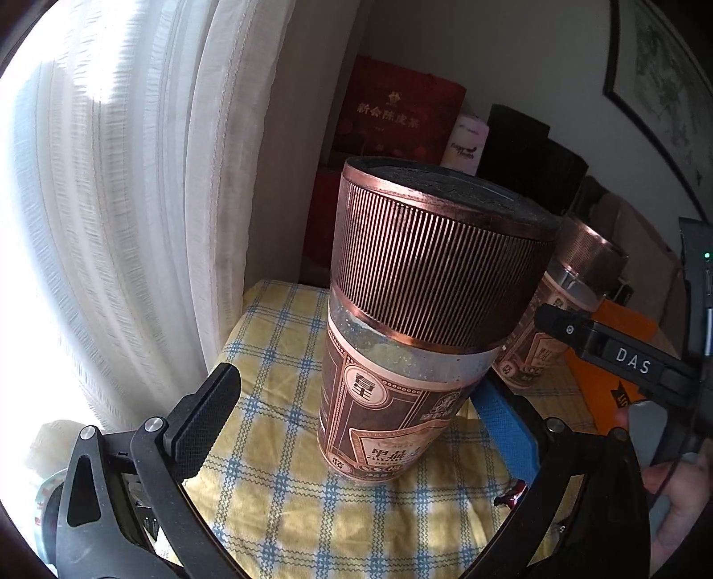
[request] Could you estimate how far the spot at 467,346 is from the camera (millimetres)? Answer in JSON.
[reply] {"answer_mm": 62}
[request] Compute the depth of the spot at 331,140 in camera coordinates. Report lengths in millimetres. Answer in JSON.
[reply] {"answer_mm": 464}
[request] Are the camera and the spot at 343,138 separated by more than 700 millimeters? Answer in JSON.
[reply] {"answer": false}
[request] Determine whether the spot at 272,368 is located at a distance greater than 300 millimeters from the camera. Answer in JSON.
[reply] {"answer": false}
[request] Which is the more faraway one, the spot at 374,393 or the spot at 578,389? Answer in JSON.
[reply] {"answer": "spot at 578,389"}
[request] Estimate the camera's range to the spot at 465,479. Report lengths in millimetres. Answer in JSON.
[reply] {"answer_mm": 142}
